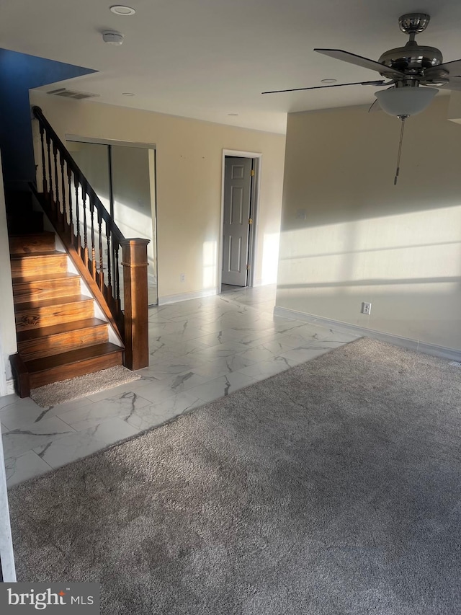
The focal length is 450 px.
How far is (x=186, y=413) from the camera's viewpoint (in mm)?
3191

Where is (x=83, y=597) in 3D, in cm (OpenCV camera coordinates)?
(-56, 110, 171)

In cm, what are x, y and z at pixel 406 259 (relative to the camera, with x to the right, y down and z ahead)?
(181, -50, 464)

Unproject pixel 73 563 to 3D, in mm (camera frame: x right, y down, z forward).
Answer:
(-652, 1059, 1867)

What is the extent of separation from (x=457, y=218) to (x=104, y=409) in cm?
355

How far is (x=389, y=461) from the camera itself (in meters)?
2.71

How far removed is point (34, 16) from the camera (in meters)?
2.49

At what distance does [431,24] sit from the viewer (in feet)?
7.94

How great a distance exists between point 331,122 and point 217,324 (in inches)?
102

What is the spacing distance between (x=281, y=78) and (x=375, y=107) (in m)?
1.02

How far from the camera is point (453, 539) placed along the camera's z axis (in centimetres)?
210

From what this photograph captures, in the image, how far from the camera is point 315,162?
203 inches

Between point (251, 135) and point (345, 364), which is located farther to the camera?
point (251, 135)

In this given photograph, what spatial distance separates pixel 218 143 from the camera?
6.35 m

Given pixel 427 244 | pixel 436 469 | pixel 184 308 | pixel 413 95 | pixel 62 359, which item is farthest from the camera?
pixel 184 308

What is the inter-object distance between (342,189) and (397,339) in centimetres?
174

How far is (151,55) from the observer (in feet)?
10.3

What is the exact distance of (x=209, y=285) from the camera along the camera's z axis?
22.3ft

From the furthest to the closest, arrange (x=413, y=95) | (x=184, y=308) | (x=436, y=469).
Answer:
(x=184, y=308) > (x=436, y=469) > (x=413, y=95)

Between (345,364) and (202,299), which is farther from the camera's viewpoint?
(202,299)

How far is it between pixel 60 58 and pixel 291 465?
320 cm

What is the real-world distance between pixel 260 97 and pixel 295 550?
13.0ft

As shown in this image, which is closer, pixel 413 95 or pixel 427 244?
pixel 413 95
